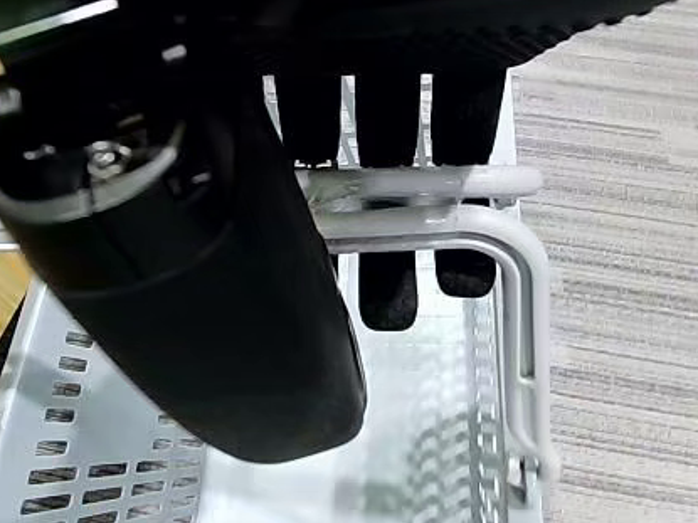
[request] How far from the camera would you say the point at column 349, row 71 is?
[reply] 7.3 cm
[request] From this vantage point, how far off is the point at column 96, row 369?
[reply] 30.3 cm
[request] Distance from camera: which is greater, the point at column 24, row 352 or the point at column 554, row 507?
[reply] the point at column 554, row 507
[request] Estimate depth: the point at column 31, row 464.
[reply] 27.1 cm
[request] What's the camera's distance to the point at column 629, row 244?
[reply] 75.7 cm
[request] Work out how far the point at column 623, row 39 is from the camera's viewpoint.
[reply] 104.0 cm
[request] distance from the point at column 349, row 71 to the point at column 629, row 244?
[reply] 80.0 cm
